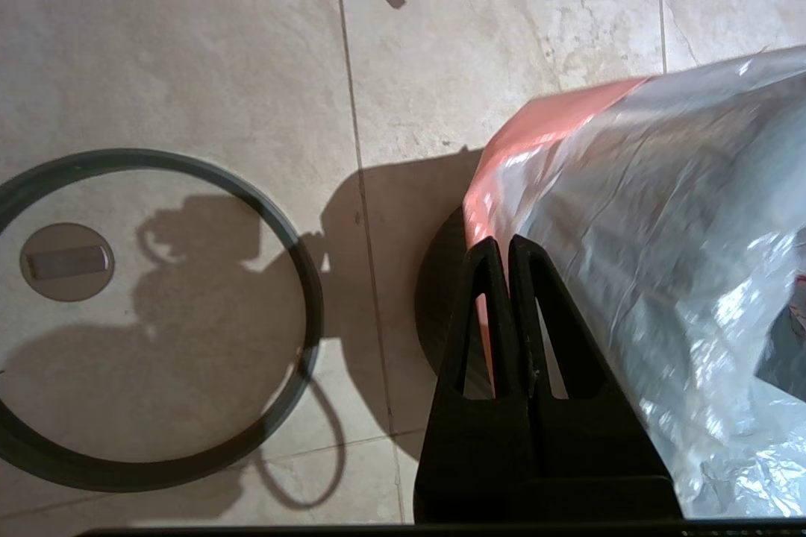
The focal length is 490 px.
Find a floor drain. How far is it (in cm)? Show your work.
Position in the image: (67, 265)
Endpoints: (67, 223), (67, 301)
Size in the image = 301 − 223 = 78 px
Actual size ≈ 5.7 cm
Depth = focal length × actual size ÷ size in the image = 490 × 5.7 ÷ 78 = 35.8 cm
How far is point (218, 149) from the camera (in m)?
0.380
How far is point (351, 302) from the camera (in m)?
0.412
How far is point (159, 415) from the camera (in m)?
0.376
